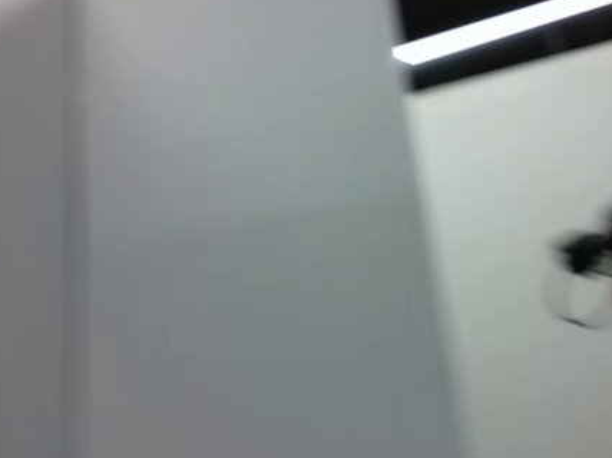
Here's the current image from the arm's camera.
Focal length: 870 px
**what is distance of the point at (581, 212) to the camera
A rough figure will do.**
2201 mm

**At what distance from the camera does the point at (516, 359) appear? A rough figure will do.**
2120 mm

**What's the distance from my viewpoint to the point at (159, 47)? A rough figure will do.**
1090 mm

